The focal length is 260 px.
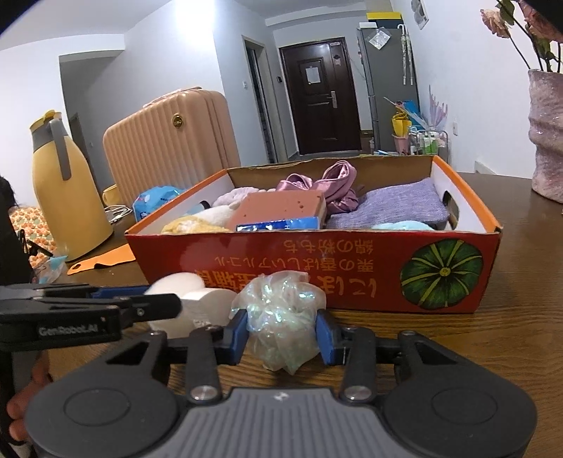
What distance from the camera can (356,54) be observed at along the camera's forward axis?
334.0 cm

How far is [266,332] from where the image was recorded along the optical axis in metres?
0.13

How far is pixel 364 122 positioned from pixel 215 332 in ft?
15.57

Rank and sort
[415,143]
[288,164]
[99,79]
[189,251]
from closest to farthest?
[189,251] → [288,164] → [415,143] → [99,79]

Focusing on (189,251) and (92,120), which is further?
(92,120)

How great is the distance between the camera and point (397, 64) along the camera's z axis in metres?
2.03

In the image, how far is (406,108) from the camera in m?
2.05

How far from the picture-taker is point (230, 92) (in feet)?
8.00

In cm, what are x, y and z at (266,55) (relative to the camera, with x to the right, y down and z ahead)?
(-24.9, -315.8, 329.5)

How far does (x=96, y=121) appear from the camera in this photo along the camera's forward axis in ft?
9.40

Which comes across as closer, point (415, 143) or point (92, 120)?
point (415, 143)

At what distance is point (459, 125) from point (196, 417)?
184.0 centimetres

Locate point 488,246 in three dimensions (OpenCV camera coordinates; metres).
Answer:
(0.130, -0.005, 0.127)

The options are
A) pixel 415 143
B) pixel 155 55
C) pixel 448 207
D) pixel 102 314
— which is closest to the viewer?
pixel 102 314

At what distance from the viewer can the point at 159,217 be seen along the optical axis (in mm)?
285

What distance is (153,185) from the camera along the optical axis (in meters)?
0.53

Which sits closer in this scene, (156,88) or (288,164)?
(288,164)

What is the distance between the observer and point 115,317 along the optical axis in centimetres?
12.5

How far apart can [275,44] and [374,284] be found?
5067 millimetres

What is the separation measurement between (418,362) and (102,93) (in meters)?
4.36

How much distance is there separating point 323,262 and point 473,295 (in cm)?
11.5

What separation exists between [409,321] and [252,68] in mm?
3969

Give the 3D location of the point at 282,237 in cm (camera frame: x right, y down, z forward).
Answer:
(0.0, -1.1, 17.5)
